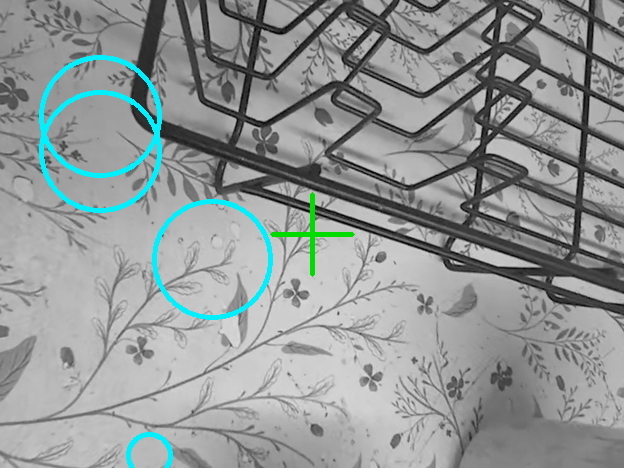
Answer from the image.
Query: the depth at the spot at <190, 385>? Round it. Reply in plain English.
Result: Looking through the camera, the spot at <190, 385> is about 0.28 m away.
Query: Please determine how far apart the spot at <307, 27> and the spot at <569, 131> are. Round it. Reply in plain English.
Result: The straight-line distance between the spot at <307, 27> and the spot at <569, 131> is 0.20 m.
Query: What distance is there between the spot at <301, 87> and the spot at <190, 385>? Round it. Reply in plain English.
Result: Taking depth into account, the spot at <301, 87> and the spot at <190, 385> are 0.17 m apart.
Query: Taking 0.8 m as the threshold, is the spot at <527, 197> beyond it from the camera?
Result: no
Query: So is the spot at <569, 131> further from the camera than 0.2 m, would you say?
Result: yes
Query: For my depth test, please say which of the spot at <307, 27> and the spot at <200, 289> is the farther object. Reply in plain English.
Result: Of the spot at <307, 27> and the spot at <200, 289>, the more remote from the camera is the spot at <307, 27>.
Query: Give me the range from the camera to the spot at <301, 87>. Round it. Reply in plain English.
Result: The spot at <301, 87> lies at roughly 0.33 m from the camera.
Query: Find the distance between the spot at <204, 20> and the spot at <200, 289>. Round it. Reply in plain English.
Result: The vector from the spot at <204, 20> to the spot at <200, 289> has a length of 0.14 m.
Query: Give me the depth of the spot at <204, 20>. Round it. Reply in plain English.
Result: The camera is separated from the spot at <204, 20> by 0.31 m.
